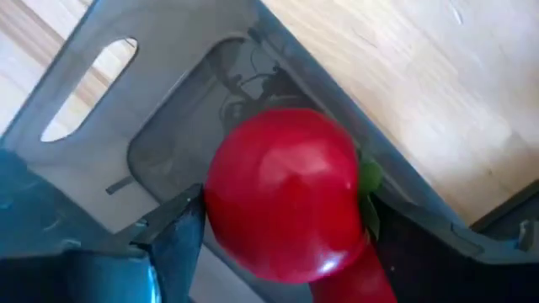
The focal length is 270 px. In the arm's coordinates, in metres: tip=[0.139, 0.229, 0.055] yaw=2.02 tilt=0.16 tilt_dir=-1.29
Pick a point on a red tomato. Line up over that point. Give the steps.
Red tomato: pixel (282, 194)
Spot straight below the gripper: (295, 198)
Offset right in the image ≈ -0.003 m
Offset up in the image ≈ 0.012 m
Image right, in the arm's axes = (cos(yaw), sin(yaw)) = (cos(2.02), sin(2.02)) = (-0.434, 0.901)
Image up, in the arm's axes = (-sin(yaw), cos(yaw)) = (-0.901, -0.434)
Move = offset right · image right + offset up · image up = -0.003 · (-0.434, 0.901) + 0.012 · (-0.901, -0.434) = (-0.010, -0.008) m
New position = tip + move = (0.139, 0.229) + (-0.010, -0.008) = (0.129, 0.221) m
Length of the move = √((-0.010)² + (-0.008)²) = 0.013 m
Lined up before moving (within 0.02 m)? 0.013 < 0.02, so yes
